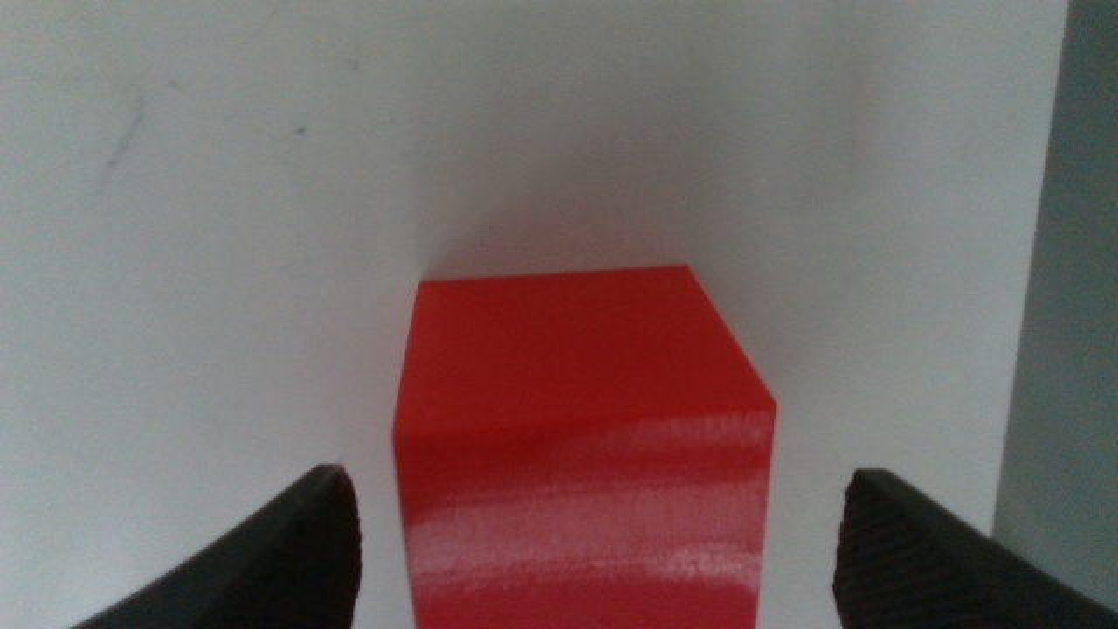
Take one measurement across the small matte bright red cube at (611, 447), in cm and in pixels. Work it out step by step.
Real span ≈ 4.8 cm
Edges: (393, 447), (772, 447)
Span in the image = 772 - 393 = 379 px
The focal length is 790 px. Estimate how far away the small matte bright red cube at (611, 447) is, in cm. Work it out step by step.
Distance = focal length · real span / span in the image = 790 · 4.8 / 379 = 10.0 cm
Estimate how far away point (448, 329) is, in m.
0.12
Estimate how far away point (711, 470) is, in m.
0.10
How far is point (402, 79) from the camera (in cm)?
12.5
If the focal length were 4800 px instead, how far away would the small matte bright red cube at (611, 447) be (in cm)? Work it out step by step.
Distance = focal length · real span / span in the image = 4800 · 4.8 / 379 = 60.8 cm
